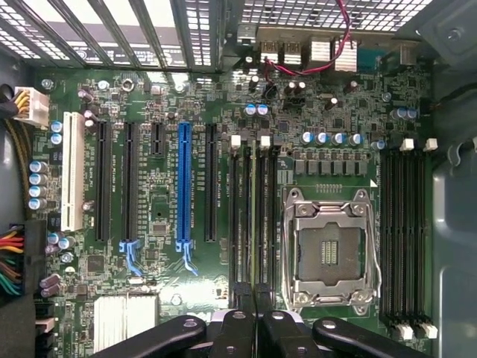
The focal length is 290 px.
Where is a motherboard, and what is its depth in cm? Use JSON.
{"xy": [191, 186], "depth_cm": 23.2}
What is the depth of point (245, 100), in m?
0.237
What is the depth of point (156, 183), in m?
0.230
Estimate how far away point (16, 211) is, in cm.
21.4
